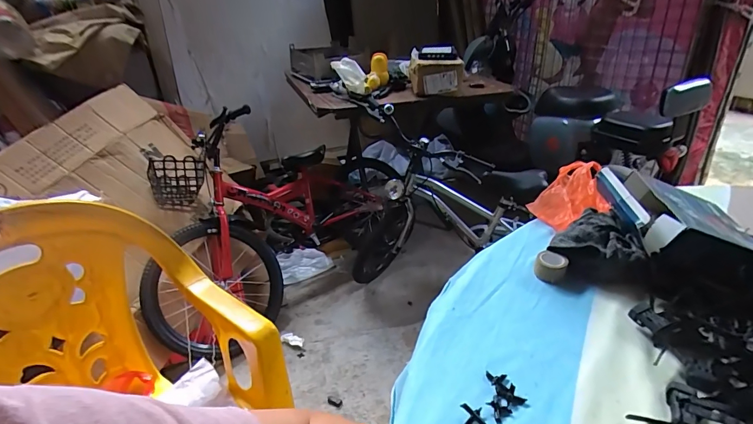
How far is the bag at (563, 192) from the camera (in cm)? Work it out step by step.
Opposite edges: (527, 208), (596, 179)
Actual size ≈ 11.9 cm
Apparent size = √((596 − 527)² + (208 − 179)²) = 75 px
Focal length ≈ 400 px
Depth = focal length × actual size ÷ apparent size = 400 × 11.9 ÷ 75 = 63.5 cm
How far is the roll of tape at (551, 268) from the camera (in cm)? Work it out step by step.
Opposite edges: (534, 261), (565, 273)
Actual size ≈ 4.2 cm
Apparent size = √((565 − 534)² + (273 − 261)²) = 33 px
Depth = focal length × actual size ÷ apparent size = 400 × 4.2 ÷ 33 = 50.9 cm
